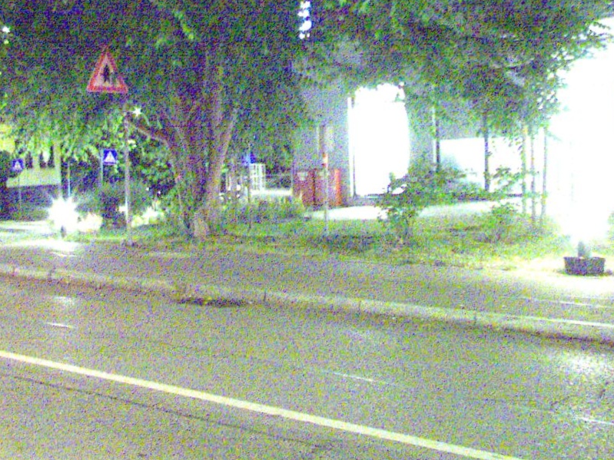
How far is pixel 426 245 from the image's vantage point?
11.9m

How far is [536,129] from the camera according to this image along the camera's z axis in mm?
11014

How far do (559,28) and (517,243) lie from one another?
308 centimetres

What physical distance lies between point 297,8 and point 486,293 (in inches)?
178

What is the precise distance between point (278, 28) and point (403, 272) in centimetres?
361

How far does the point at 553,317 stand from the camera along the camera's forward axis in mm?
7319

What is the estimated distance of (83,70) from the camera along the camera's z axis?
12.4 metres

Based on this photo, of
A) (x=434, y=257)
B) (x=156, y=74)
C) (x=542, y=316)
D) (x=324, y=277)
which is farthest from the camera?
(x=156, y=74)

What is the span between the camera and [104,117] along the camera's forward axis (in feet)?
39.5

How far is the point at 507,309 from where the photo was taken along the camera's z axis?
7.63 meters

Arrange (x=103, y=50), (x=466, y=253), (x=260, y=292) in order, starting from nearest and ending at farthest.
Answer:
(x=260, y=292), (x=466, y=253), (x=103, y=50)

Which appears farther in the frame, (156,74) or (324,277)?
(156,74)

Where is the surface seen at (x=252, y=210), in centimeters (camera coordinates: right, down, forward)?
(-146, -49, 2043)

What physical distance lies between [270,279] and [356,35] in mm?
6395

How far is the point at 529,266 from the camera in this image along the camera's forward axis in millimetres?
9881

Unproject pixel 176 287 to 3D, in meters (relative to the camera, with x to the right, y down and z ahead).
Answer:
(-1.54, 0.67, 9.04)

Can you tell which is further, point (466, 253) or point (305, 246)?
point (305, 246)

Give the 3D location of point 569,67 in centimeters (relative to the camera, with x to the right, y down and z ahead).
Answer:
(382, -239, 1244)

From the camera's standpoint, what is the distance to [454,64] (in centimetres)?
1324

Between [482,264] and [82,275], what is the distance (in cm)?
498

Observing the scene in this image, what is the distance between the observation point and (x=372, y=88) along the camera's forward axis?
41.7 ft

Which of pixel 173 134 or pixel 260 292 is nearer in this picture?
pixel 260 292

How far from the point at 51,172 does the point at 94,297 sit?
40360 mm
